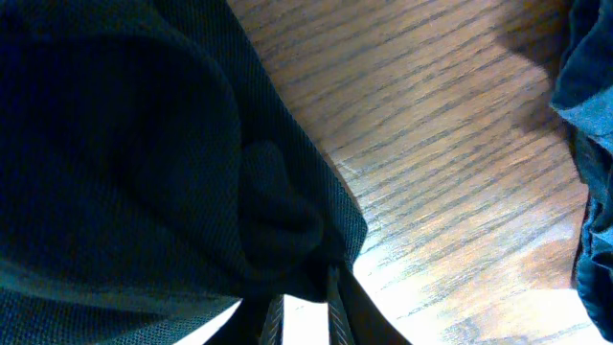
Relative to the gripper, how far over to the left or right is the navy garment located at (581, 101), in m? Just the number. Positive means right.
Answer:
0.063
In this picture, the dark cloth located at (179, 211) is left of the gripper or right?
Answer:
left
